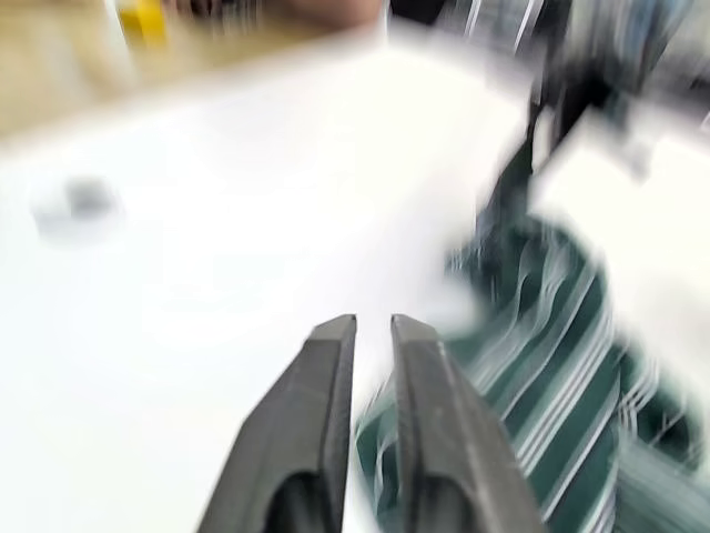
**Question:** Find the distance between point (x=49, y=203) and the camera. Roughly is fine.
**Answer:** Estimated at 27 cm.

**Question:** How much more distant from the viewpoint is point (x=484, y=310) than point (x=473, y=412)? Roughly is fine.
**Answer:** 20 cm farther.

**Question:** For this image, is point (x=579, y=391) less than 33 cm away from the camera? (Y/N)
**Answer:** Y

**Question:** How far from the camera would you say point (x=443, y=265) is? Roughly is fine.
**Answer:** Close to 29 cm.

